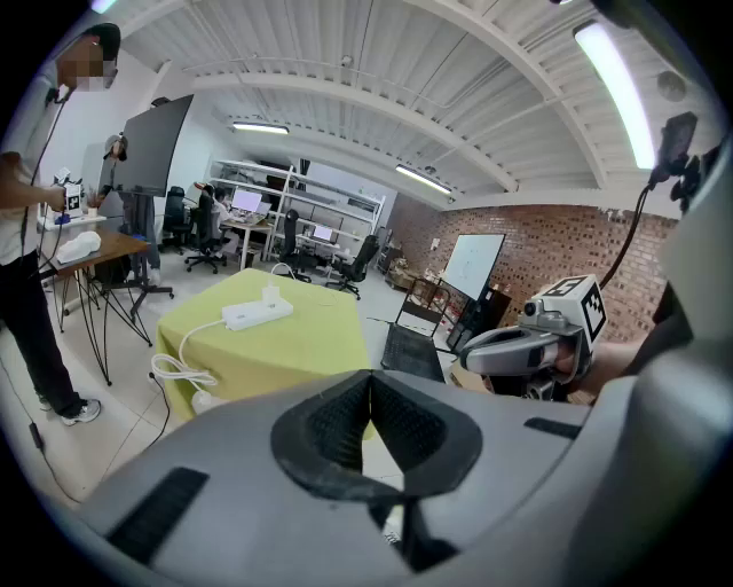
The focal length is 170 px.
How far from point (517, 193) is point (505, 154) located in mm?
744

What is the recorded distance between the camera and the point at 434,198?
3863mm

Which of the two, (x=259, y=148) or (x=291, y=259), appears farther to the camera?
(x=259, y=148)

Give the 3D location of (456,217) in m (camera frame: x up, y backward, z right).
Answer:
(1.699, -3.626, 2.086)

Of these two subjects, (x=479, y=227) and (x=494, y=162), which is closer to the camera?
(x=494, y=162)

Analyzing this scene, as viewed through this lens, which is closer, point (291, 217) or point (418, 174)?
point (291, 217)

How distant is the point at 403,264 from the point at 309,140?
13.450 ft

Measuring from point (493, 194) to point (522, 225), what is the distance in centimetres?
102.9

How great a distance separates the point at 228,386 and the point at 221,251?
2.735 meters

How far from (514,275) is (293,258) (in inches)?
127.94

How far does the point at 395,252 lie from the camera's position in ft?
19.925

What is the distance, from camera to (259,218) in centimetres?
245.4

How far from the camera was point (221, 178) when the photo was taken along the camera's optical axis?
2912 millimetres

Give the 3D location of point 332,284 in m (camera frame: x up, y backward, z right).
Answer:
(0.088, -3.162, -0.643)

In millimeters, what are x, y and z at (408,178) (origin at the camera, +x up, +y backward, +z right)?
(2630, -3616, 964)

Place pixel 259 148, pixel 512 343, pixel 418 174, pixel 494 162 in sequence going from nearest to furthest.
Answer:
pixel 512 343, pixel 494 162, pixel 418 174, pixel 259 148

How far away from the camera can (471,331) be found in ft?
6.857

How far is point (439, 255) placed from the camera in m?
3.977

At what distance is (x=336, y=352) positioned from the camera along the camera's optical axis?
48.4cm

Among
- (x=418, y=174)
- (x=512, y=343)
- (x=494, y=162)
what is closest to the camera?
(x=512, y=343)

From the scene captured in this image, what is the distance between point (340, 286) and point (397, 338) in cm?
172.0

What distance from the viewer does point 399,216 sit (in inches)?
238.38

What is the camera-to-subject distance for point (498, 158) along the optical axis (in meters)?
1.844
